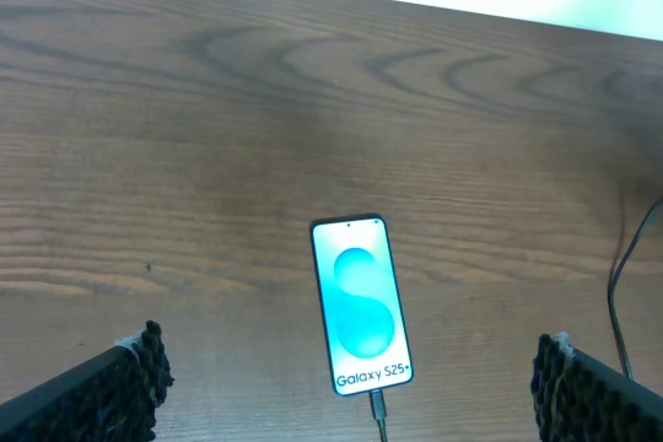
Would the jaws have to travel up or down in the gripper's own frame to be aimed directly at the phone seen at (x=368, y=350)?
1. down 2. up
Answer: 1.
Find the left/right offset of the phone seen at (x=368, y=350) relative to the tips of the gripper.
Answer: 1.3 cm to the right
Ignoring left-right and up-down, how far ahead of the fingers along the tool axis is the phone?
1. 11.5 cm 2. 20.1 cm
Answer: 2.
